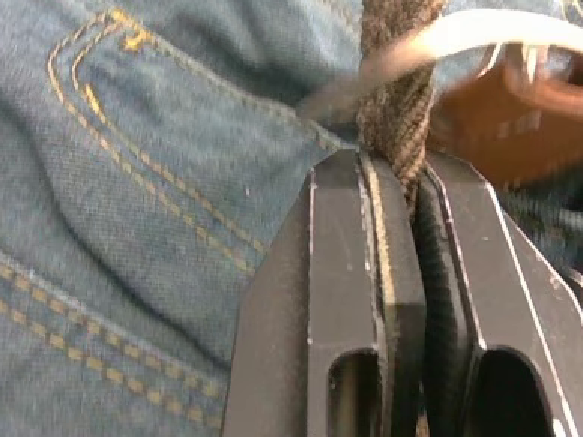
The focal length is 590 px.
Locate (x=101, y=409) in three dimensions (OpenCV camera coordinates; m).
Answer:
(-0.038, 0.038, 0.128)

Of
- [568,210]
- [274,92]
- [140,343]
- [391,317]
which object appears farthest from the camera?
[274,92]

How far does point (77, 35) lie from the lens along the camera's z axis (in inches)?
6.89

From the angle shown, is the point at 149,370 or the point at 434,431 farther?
the point at 149,370

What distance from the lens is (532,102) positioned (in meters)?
0.095

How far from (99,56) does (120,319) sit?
7.9 cm

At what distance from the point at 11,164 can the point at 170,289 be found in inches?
2.00

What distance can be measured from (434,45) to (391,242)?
26mm

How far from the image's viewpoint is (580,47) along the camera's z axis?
0.095 meters

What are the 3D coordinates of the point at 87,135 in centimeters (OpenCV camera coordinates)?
(-5.2, -2.1, 15.6)

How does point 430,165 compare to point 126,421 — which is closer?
point 430,165

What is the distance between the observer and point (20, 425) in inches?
4.84

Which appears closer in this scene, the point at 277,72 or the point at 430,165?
the point at 430,165

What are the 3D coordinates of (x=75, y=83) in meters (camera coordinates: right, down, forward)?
(-0.058, -0.037, 0.164)

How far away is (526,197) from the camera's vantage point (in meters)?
0.117

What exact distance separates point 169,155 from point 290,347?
109 mm

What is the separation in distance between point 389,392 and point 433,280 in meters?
0.013

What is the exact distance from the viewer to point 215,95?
176 mm

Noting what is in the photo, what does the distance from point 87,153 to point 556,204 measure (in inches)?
4.39

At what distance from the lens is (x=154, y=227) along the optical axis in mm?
148

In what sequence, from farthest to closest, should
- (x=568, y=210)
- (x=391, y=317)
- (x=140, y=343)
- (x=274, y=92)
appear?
(x=274, y=92) > (x=140, y=343) > (x=568, y=210) > (x=391, y=317)

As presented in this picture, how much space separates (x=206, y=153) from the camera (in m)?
0.163

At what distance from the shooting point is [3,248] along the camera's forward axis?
14.0cm
